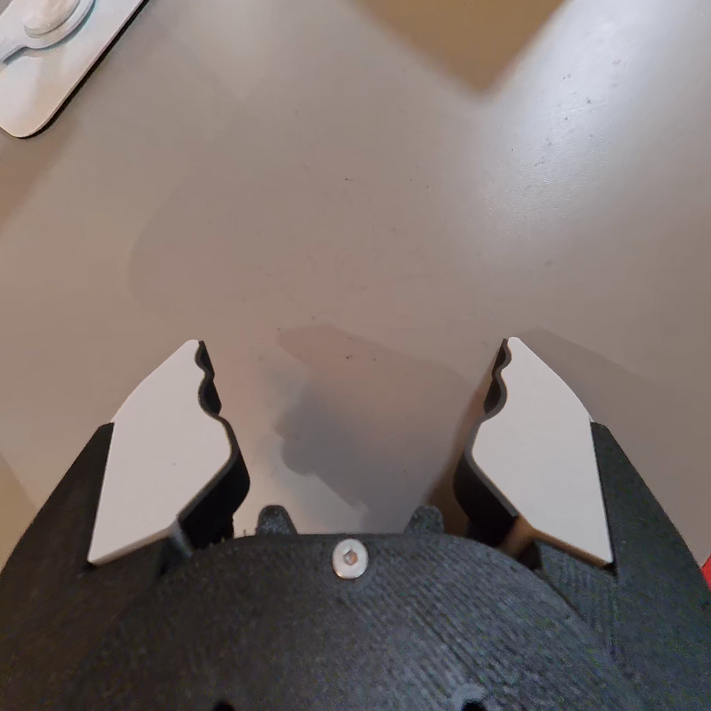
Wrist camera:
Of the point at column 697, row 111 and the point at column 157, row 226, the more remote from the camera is the point at column 157, row 226.
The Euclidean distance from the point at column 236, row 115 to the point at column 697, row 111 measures 25cm.
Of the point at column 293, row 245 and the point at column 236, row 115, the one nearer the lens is the point at column 293, row 245.
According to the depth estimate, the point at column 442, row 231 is 15cm from the camera.
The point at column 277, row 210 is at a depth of 18cm.
